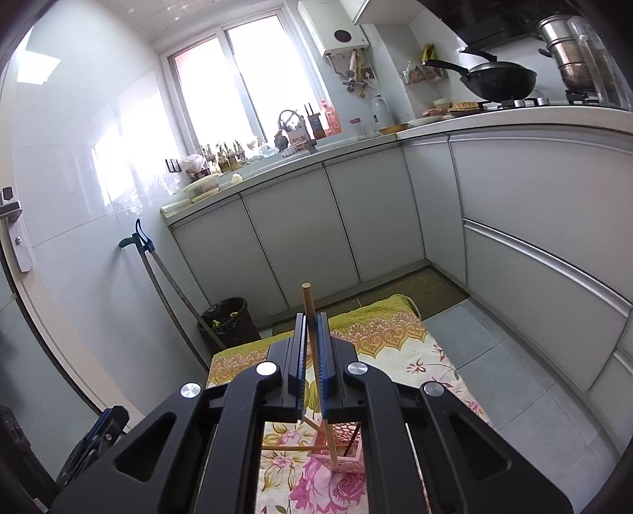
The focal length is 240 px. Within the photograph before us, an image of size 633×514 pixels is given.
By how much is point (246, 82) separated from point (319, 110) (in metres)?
0.605

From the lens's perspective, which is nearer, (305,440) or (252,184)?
(305,440)

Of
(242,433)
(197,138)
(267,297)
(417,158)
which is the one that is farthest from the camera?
(197,138)

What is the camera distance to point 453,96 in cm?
102.4

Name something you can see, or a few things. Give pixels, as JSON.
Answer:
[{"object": "pink perforated holder", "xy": [351, 456]}, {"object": "chopstick", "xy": [313, 344]}]

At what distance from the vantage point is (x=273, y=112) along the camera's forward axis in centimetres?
150.0

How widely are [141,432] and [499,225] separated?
0.855 m

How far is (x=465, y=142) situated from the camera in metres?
0.600

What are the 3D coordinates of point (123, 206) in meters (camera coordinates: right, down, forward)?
(-0.733, -0.215, 0.721)

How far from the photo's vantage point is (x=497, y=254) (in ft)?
2.105

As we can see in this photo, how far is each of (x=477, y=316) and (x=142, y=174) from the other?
1629mm

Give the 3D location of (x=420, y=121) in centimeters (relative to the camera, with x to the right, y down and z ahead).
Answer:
(55.8, -72.0, 101.4)

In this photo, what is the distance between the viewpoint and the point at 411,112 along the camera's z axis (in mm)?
1179

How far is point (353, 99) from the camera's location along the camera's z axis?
4.531 ft

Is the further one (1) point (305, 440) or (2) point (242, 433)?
(1) point (305, 440)

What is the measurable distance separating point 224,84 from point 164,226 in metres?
1.225

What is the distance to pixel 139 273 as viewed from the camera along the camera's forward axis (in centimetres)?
73.0

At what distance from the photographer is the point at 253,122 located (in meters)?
1.506
